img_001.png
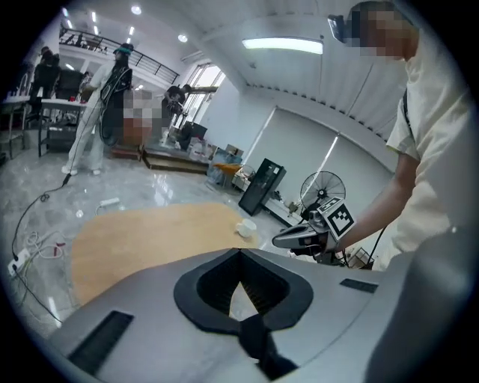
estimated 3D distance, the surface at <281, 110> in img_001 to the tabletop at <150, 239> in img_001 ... 3.8 m
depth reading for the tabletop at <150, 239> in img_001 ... 0.4 m
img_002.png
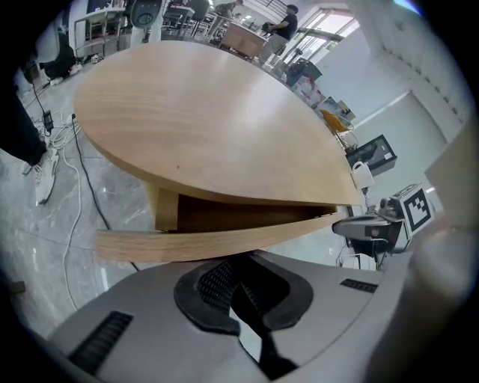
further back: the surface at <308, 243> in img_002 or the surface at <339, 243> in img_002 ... the surface at <339, 243> in img_002
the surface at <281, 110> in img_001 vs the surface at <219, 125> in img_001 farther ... the surface at <219, 125> in img_001
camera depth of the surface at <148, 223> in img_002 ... 0.4 m
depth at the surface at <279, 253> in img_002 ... 0.6 m
